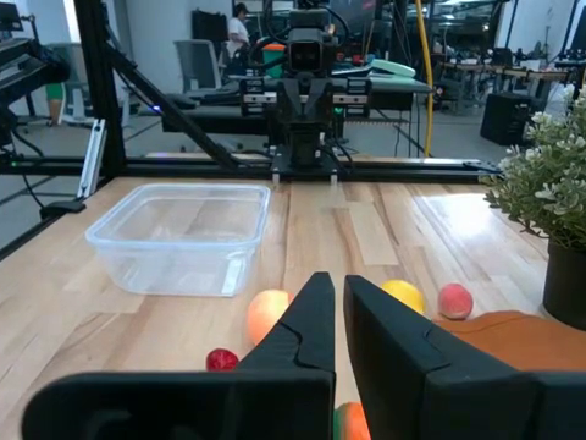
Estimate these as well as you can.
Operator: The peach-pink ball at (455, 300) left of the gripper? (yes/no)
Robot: no
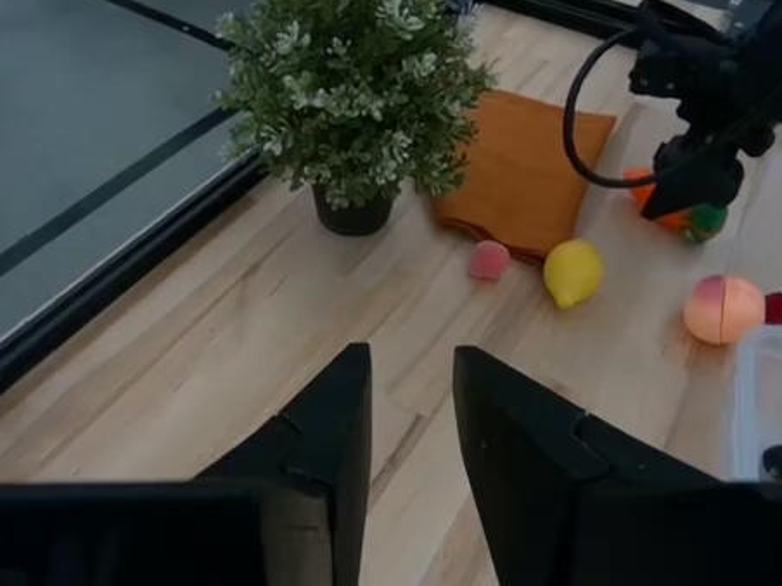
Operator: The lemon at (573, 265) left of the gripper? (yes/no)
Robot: no
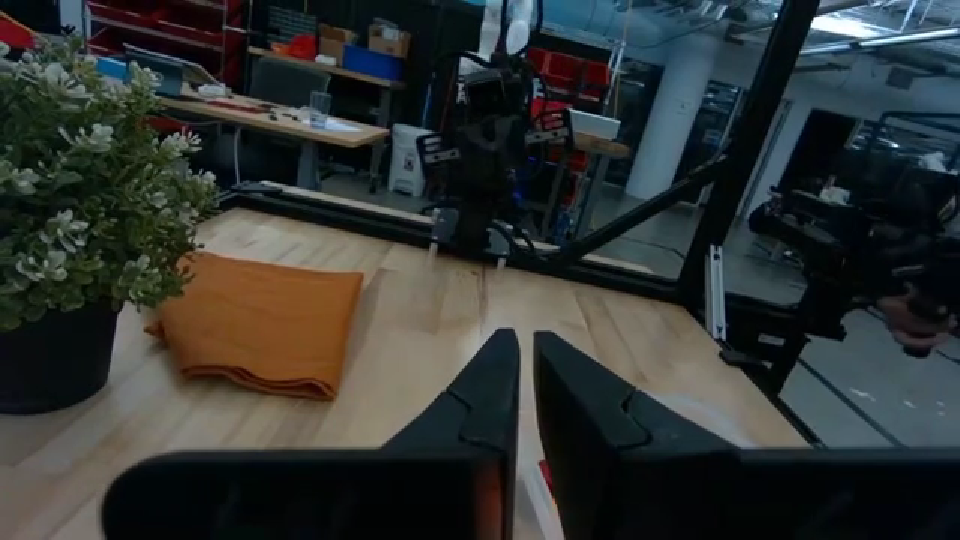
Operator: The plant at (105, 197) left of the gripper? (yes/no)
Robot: yes
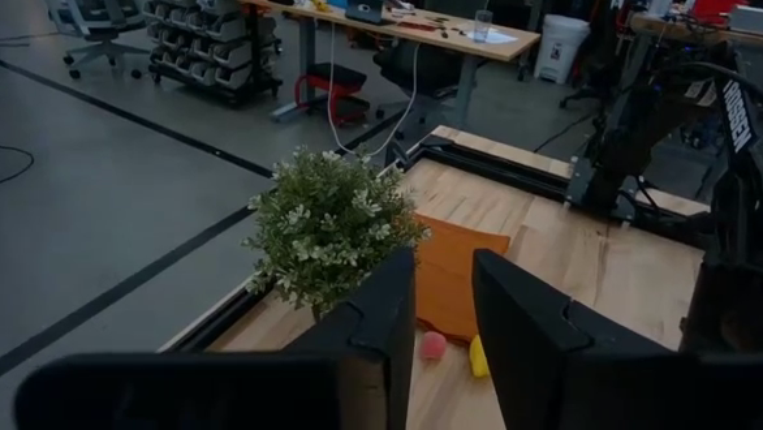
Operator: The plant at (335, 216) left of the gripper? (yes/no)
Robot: yes
